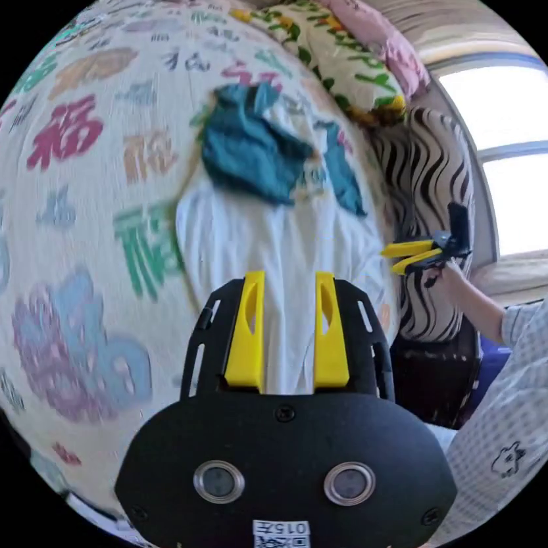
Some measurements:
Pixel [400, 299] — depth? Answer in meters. 0.647
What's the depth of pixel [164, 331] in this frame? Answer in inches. 7.3
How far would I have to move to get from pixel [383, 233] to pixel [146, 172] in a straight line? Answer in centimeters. 70.3
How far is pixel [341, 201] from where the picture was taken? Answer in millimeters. 397
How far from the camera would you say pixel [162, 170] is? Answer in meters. 0.189
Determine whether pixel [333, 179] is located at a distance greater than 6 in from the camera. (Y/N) Y
